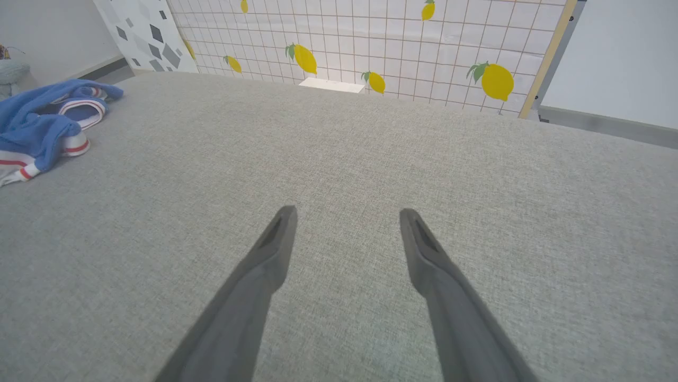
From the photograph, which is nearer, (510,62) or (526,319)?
(526,319)

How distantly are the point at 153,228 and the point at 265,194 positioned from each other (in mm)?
77

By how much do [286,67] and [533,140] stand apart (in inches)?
31.14

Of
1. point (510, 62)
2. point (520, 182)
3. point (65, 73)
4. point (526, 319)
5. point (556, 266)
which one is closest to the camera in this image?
point (526, 319)

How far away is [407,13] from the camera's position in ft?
1.941

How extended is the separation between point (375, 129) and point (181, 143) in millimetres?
186

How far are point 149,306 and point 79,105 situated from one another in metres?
0.301

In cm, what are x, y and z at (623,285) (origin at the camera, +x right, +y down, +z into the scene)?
(15.1, 5.0, 13.1)

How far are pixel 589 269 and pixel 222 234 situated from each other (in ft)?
0.704

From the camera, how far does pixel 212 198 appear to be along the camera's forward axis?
190 mm

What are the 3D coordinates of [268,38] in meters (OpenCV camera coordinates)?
(-0.216, -0.466, 0.797)

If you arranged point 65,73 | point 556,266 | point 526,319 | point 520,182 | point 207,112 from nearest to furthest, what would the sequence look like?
1. point 526,319
2. point 556,266
3. point 520,182
4. point 207,112
5. point 65,73

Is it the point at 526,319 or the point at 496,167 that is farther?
the point at 496,167

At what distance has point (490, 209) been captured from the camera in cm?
17.4

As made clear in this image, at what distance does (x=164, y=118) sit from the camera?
292 millimetres

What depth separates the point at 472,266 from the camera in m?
0.145

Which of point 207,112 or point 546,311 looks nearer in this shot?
point 546,311

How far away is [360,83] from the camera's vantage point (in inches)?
29.95

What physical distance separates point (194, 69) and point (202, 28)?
0.641 feet

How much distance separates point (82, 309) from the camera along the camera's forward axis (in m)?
0.139

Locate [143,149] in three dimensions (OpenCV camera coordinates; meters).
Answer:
(-0.188, -0.039, 0.247)

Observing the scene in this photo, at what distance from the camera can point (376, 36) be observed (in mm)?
656

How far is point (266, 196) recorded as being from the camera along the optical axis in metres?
0.187
